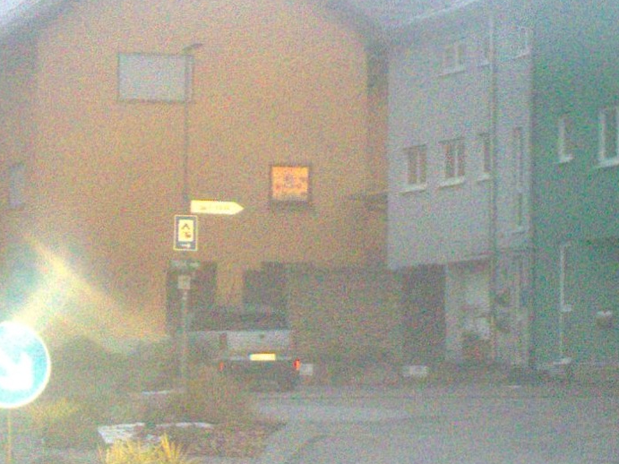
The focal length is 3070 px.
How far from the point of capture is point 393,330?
209 feet

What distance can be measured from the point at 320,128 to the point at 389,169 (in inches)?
81.3

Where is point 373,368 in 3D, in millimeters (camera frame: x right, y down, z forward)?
(1311, 2755, 62599)

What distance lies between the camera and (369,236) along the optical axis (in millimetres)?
77881

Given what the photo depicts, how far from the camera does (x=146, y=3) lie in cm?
7652

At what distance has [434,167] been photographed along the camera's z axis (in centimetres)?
7309

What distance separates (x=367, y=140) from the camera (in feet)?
255

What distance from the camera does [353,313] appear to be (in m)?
63.4

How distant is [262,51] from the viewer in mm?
77327

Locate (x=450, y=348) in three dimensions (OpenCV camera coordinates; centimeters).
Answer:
(292, 242, 6408)

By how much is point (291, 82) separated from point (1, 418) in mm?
56124

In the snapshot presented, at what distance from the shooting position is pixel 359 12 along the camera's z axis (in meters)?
78.0

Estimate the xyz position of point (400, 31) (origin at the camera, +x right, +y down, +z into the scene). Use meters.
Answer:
(2.30, -5.02, 78.04)

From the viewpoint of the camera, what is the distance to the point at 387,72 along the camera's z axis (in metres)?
78.0

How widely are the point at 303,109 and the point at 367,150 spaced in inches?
76.2
